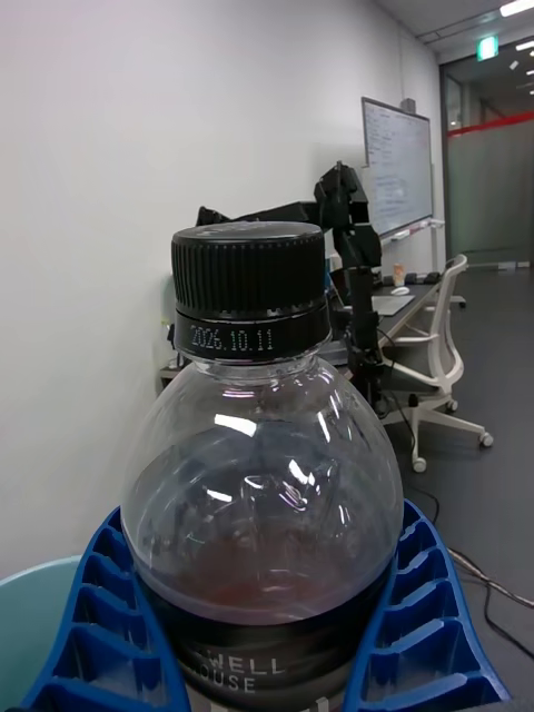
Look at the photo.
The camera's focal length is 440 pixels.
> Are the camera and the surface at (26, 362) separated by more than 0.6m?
yes
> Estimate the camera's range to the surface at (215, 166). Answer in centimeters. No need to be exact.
The camera is 206cm from the surface at (215, 166).
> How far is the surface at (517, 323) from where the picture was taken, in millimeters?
It's 3726mm away.
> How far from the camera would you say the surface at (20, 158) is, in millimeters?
Looks like 1329mm.
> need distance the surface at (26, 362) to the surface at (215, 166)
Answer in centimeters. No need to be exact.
Estimated: 127cm.
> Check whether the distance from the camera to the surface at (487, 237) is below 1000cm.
yes
